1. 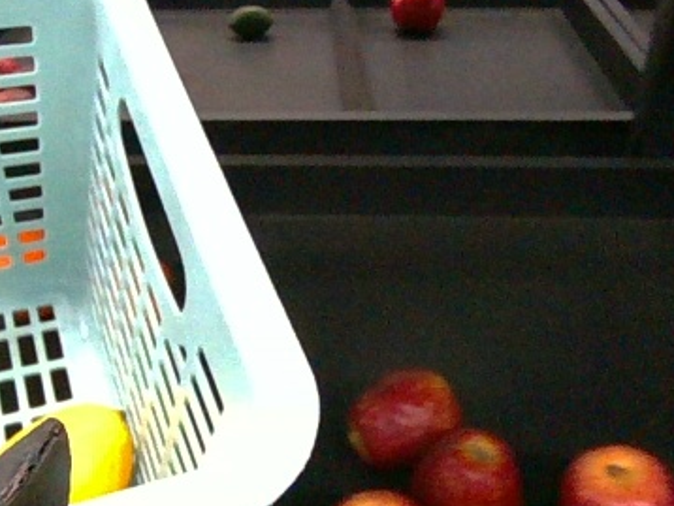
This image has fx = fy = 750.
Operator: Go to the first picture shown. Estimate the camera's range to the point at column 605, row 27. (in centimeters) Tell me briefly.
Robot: Around 112.0 cm.
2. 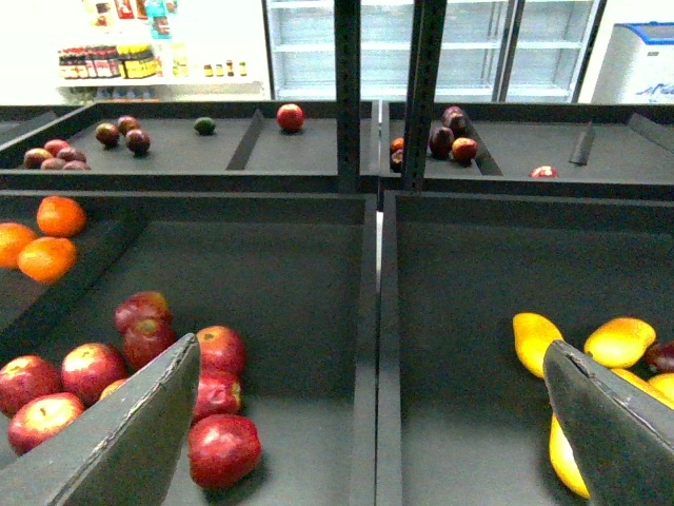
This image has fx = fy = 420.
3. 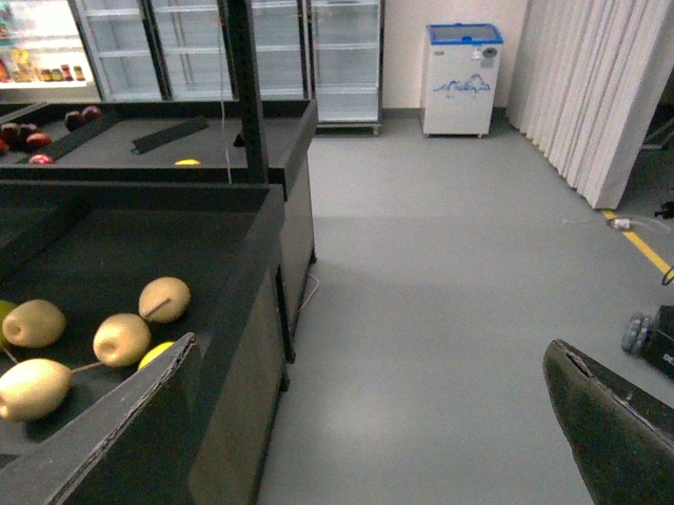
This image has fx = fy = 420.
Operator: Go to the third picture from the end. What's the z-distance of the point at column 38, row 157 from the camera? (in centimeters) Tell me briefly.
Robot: It's roughly 37.9 cm from the lens.
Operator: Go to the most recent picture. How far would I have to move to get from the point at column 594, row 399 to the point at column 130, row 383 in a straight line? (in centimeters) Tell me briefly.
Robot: About 9.1 cm.
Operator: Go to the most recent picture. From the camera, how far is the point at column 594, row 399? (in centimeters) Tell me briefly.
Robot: I'd say 8.3 cm.
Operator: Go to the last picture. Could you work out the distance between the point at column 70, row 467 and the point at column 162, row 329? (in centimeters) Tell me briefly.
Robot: Roughly 71.8 cm in a straight line.
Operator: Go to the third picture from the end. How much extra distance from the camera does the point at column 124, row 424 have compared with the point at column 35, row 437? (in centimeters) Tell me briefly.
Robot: The point at column 124, row 424 is farther by 26.4 cm.
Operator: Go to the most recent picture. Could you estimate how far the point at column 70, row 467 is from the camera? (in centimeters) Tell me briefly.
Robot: Approximately 6.1 cm.
